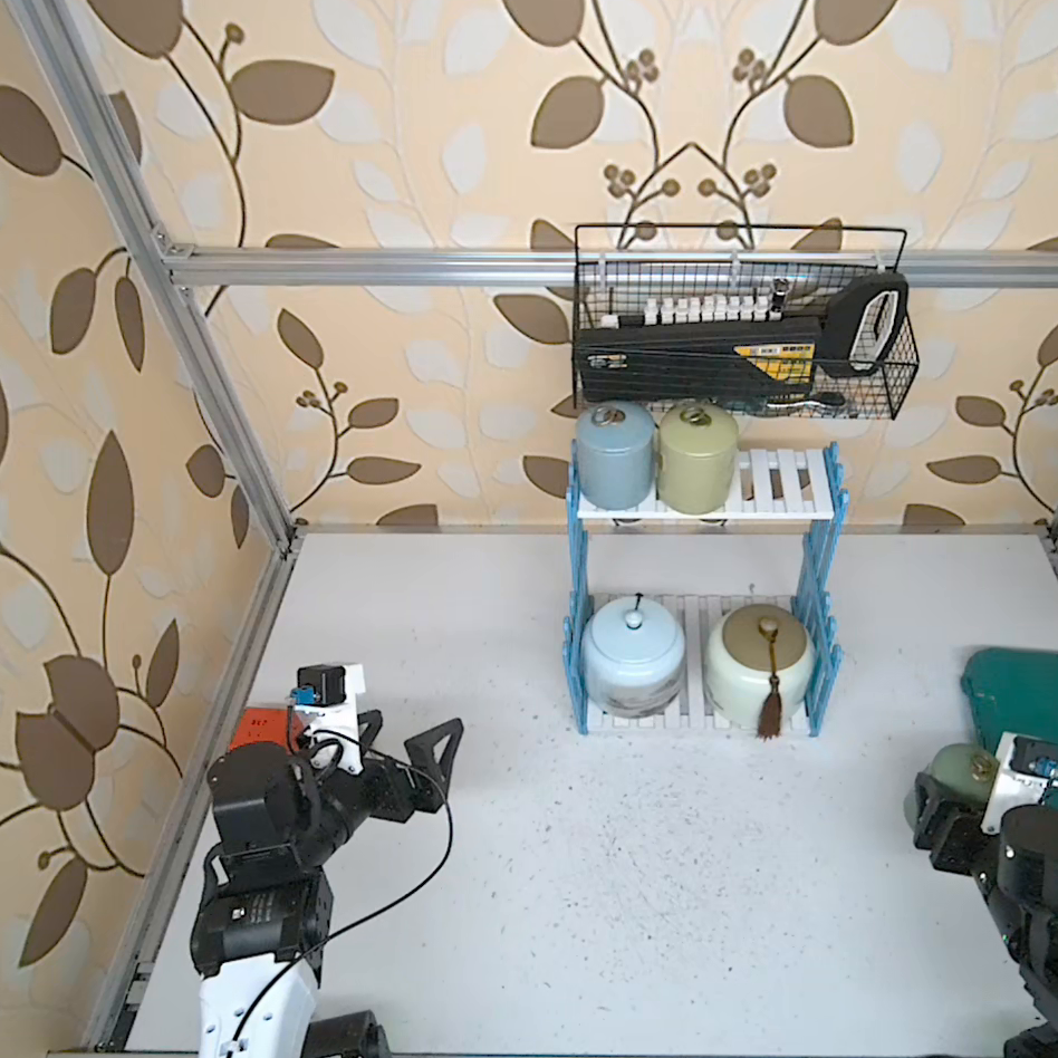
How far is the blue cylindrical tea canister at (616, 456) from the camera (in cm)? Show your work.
Opposite edges: (616, 400), (616, 511)
Actual size ≈ 12.0 cm
Size in the image = 511 - 400 = 111 px
Focal length ≈ 820 px
Distance from the camera = focal length · actual size / size in the image = 820 · 12.0 / 111 = 88.6 cm
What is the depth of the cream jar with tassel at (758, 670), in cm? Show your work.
Opposite edges: (758, 602), (758, 738)
Actual size ≈ 16.2 cm
Size in the image = 738 - 602 = 136 px
Distance from the camera = focal length · actual size / size in the image = 820 · 16.2 / 136 = 97.7 cm
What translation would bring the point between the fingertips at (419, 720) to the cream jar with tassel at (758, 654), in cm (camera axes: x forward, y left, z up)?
15.2, -34.9, 5.5
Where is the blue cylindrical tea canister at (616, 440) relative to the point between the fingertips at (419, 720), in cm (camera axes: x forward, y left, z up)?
2.8, -18.8, 27.3
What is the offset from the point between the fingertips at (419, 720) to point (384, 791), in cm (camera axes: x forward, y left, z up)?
-9.6, 0.5, -4.7
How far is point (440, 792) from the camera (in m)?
0.71
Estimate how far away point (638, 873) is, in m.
0.90
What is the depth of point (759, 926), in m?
0.87
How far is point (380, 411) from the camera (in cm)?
110.3
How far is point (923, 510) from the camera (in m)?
1.25
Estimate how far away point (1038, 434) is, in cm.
112.5
